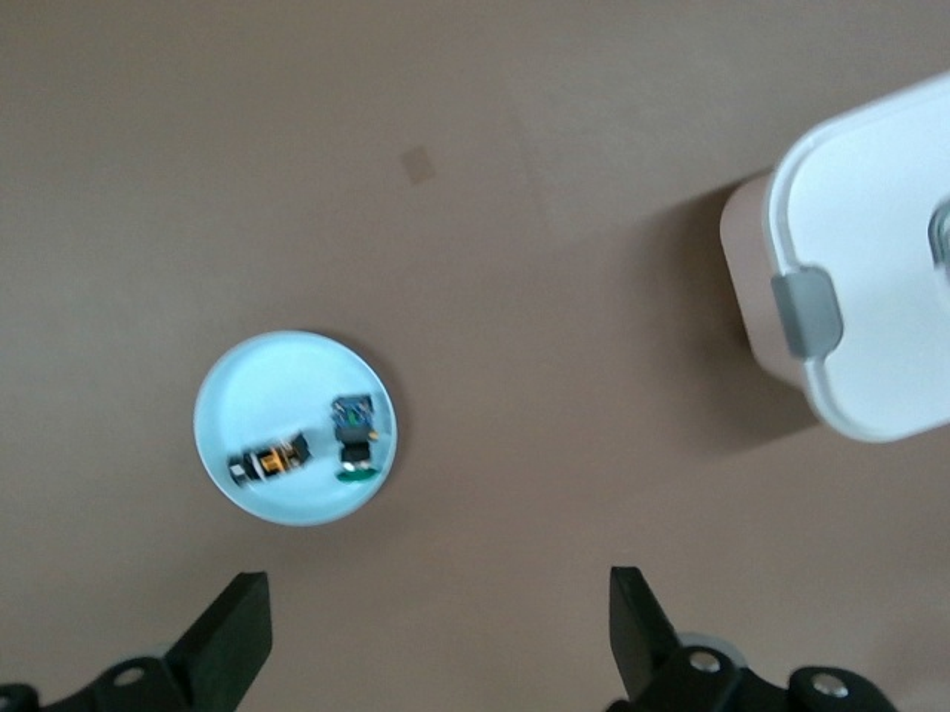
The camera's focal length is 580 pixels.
How far ahead along the tool axis is the light blue plate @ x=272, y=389 from the TCP? Around 380 mm to go.
how much do we translate the arm in the plane perpendicular to the gripper's axis to target the light blue plate Move the gripper 186 mm to the left and 3 mm up.
